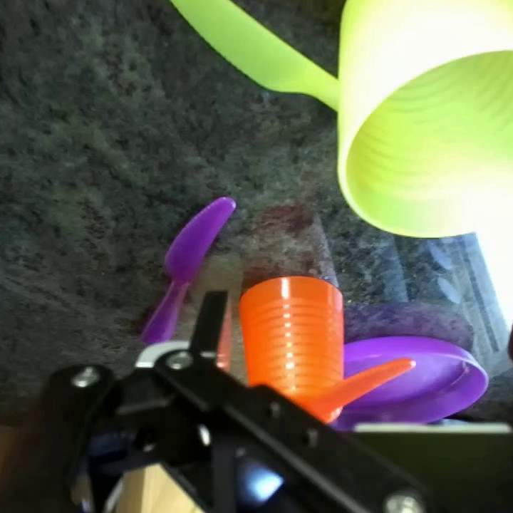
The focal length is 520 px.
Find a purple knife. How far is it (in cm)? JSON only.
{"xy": [193, 241], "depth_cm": 31.7}
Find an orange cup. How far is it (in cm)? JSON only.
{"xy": [291, 307], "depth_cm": 34.4}
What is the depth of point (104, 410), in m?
0.099
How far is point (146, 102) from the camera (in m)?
0.237
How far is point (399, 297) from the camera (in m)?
0.383
